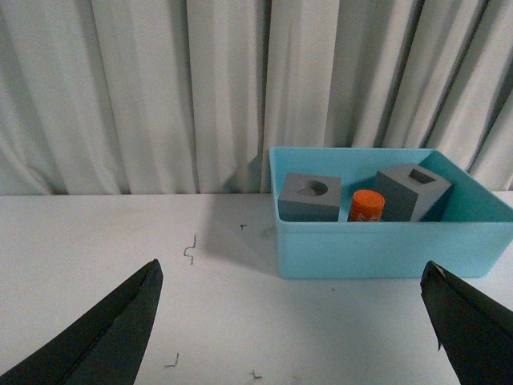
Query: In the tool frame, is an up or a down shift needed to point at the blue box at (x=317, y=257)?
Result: Down
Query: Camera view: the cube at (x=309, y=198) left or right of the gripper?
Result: Right
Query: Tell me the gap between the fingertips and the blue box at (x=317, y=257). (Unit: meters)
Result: 0.327 meters
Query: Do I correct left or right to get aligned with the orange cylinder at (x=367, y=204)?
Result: Right
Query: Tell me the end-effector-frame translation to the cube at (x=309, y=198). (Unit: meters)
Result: Right: 0.066 meters; down: 0.160 meters; forward: 0.316 meters
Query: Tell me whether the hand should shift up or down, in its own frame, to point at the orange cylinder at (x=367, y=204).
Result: Down
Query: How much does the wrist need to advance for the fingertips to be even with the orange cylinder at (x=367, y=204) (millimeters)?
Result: 314 millimeters
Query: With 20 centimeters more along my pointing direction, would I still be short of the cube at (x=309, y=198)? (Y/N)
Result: Y
